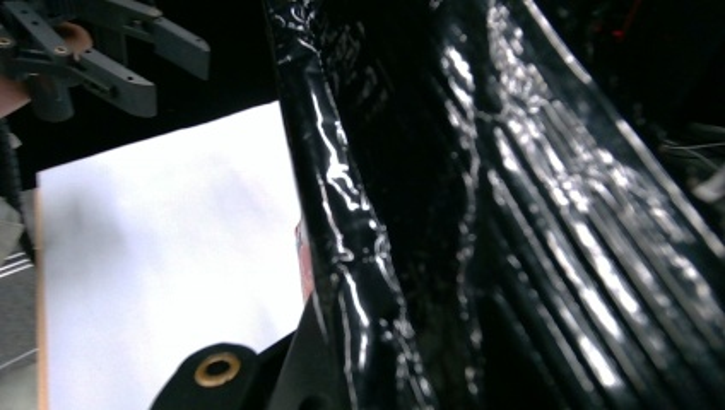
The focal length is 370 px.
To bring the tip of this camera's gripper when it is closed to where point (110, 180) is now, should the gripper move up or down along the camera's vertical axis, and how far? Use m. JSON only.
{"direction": "up", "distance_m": 0.041}

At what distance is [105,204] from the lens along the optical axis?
43.1cm

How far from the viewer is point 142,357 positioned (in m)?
0.307

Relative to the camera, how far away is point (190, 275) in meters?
0.364

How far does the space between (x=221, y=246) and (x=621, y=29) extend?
214.8 centimetres

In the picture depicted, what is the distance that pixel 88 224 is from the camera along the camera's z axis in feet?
1.341

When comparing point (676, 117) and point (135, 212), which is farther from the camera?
point (676, 117)

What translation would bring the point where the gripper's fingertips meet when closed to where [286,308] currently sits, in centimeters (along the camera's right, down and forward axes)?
(-7.7, 8.5, 22.6)

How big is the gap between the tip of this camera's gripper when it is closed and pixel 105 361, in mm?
317

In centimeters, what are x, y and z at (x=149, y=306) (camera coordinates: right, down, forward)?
(-19.5, 9.3, 34.0)

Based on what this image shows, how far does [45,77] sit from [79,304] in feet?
0.663

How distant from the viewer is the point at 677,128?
1669 mm

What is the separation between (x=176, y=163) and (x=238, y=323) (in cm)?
26.0

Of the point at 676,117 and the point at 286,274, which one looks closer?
the point at 286,274

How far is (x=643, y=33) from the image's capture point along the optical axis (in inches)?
66.39

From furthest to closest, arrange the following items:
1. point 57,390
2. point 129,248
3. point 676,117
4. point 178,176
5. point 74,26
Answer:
point 676,117, point 178,176, point 129,248, point 57,390, point 74,26

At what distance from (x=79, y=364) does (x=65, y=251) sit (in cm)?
13.7

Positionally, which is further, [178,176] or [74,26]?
[178,176]

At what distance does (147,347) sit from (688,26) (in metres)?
2.126

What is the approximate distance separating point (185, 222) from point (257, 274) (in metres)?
0.116

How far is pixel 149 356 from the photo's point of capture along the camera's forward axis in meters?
0.308

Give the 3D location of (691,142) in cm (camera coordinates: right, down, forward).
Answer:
(141.5, -27.2, 157.6)

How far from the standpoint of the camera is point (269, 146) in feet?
1.674

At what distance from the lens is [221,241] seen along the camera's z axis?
1.290ft

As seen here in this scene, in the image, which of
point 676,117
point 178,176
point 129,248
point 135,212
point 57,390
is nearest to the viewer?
point 57,390

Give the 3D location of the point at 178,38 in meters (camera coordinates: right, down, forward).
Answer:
(-0.128, -0.118, 0.258)

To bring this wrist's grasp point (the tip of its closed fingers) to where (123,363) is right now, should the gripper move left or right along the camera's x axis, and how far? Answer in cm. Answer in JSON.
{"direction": "left", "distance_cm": 20.5}
